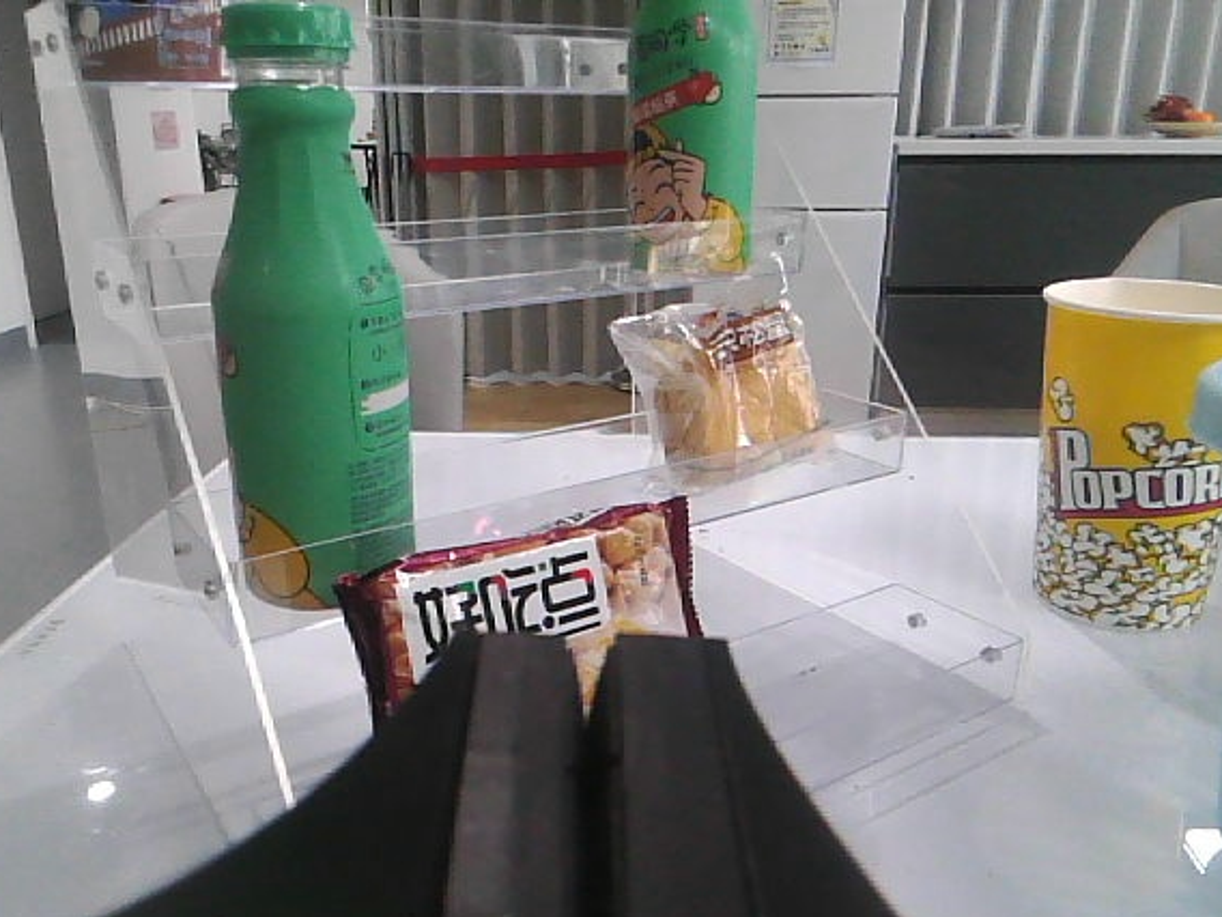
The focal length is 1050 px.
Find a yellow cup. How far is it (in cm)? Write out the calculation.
Pixel: (1137, 496)
Edges: (1149, 626), (1162, 280)
Apparent span = sqrt((1162 - 1149)^2 + (626 - 280)^2) = 346 px
True span: about 19.4 cm
Distance from the camera = focal length * true span / apparent span = 1050 * 19.4 / 346 = 58.9 cm
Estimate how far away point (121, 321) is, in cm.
43.6
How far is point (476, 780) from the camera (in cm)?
8.6
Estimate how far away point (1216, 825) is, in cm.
40.2
